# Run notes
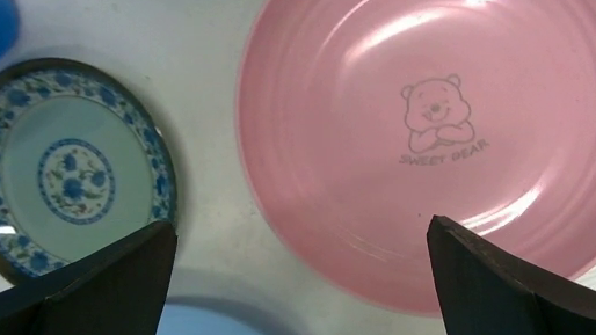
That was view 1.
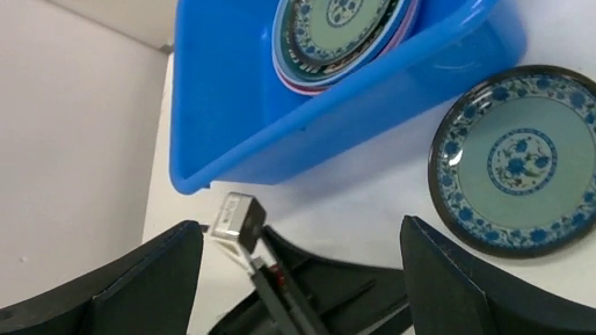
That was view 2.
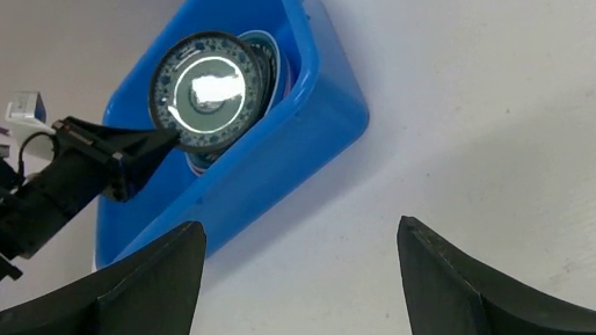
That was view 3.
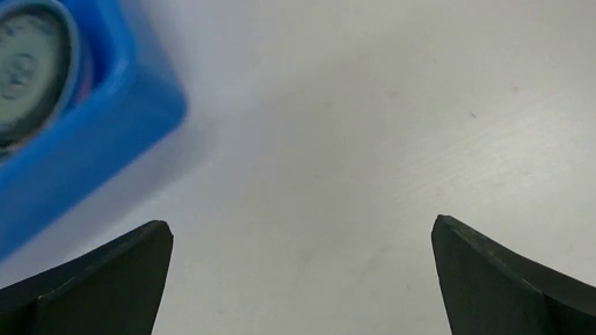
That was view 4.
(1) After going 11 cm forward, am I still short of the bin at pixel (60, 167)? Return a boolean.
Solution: true
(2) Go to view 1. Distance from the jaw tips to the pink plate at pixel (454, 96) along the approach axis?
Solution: 9.6 cm.
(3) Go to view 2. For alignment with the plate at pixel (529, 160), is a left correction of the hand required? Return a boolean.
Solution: false
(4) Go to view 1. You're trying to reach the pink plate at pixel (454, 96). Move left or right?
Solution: Right.
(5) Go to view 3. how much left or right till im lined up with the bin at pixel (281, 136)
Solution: It's 2.6 cm left.
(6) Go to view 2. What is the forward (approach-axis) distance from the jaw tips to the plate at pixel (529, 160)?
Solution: Estimated 14.7 cm.
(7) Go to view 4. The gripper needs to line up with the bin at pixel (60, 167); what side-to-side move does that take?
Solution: Just about 21.3 cm left.
